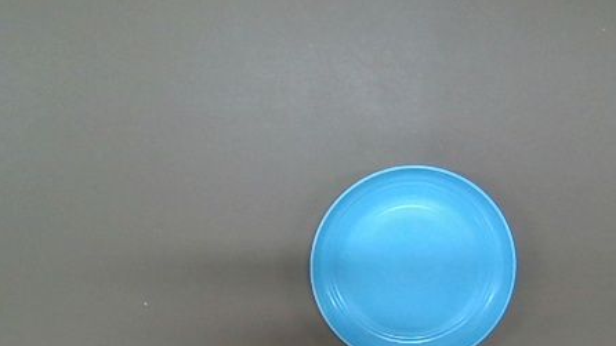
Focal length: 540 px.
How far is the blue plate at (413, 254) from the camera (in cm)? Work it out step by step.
Real span ≈ 19.7 cm
Edge pixels: (311, 266), (515, 266)
Span in pixels = 515 - 311 = 204 px
Depth = focal length × real span / span in pixels = 540 × 19.7 / 204 = 52.1 cm
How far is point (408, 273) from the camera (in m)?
0.534
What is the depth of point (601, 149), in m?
0.531
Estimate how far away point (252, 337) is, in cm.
54.3
